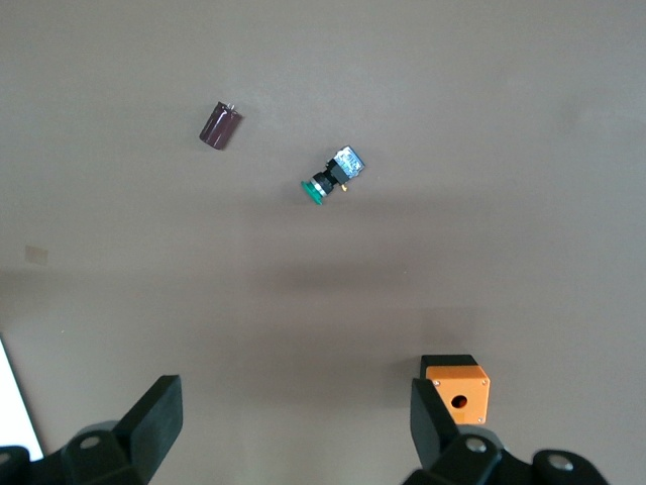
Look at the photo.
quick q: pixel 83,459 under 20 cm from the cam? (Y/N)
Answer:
Y
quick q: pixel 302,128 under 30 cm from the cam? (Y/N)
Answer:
N
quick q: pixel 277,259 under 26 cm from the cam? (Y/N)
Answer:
N
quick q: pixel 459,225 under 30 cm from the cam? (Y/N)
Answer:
N
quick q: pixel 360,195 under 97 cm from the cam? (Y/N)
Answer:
Y
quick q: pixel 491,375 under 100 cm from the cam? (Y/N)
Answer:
Y
